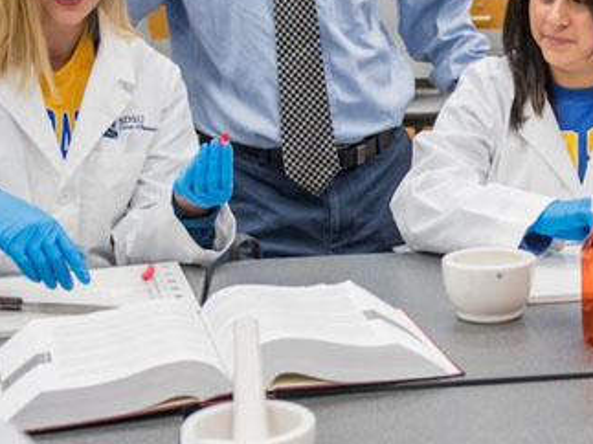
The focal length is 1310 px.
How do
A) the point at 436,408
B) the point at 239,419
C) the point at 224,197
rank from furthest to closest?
the point at 224,197
the point at 436,408
the point at 239,419

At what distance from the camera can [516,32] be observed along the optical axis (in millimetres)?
2064

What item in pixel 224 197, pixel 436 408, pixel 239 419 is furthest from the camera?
pixel 224 197

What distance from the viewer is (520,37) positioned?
6.76ft

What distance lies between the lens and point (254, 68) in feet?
7.95

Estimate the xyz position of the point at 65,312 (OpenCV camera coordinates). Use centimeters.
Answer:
(-26, 11, 161)

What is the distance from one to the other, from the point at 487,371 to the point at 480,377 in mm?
19

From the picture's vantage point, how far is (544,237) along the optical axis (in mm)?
1759

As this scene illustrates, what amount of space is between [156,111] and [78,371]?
83cm

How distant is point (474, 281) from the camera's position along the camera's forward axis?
1.47 m

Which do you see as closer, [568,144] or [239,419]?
[239,419]

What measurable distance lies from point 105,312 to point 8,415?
9.1 inches

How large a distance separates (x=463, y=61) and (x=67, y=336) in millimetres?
1356

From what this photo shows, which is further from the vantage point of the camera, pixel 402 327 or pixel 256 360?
pixel 402 327

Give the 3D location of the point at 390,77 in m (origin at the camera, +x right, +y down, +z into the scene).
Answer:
(0.18, -0.28, 2.53)

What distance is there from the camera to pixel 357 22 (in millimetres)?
2485

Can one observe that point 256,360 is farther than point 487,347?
No

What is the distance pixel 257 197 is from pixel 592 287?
114 centimetres

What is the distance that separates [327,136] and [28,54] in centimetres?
64

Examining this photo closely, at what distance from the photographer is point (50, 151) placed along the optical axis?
6.45 ft

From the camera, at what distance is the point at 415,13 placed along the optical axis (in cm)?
266

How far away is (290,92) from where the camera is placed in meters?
2.40

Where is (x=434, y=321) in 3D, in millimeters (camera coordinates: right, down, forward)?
(160, 117, 1532)
